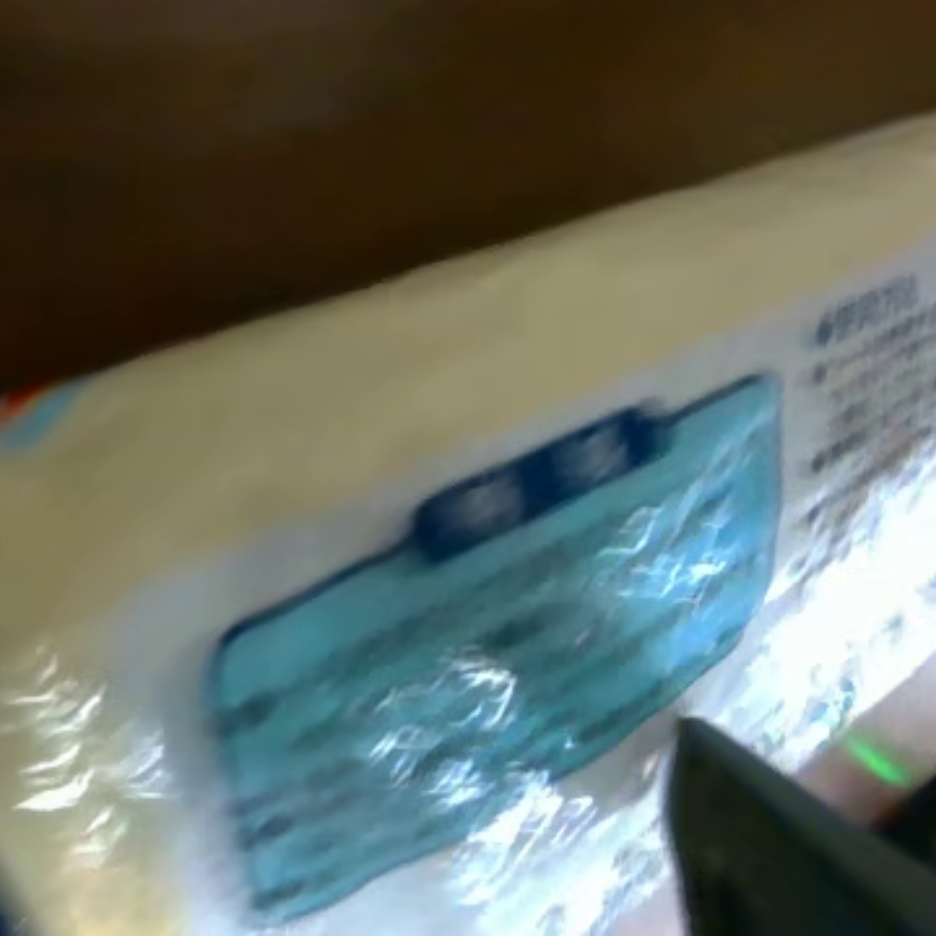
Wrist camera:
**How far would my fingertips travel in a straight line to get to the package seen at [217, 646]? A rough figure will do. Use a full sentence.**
The distance separating the package seen at [217, 646] from the fingertips is 4 cm.

